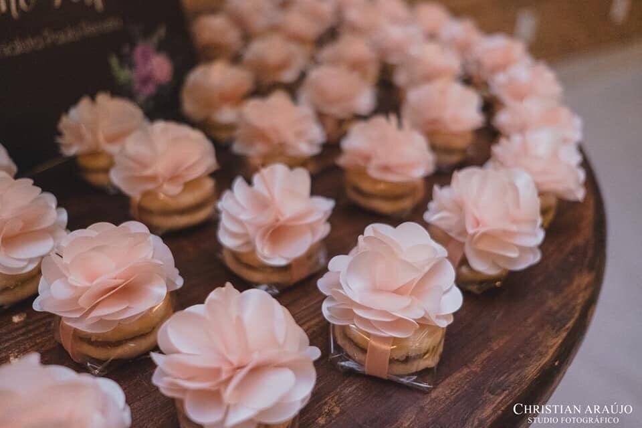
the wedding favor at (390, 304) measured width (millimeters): 59
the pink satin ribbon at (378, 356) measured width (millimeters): 10
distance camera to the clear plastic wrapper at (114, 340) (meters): 0.342
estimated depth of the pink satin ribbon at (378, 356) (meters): 0.337
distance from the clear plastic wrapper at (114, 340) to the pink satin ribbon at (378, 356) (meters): 0.119
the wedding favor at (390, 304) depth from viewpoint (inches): 12.9
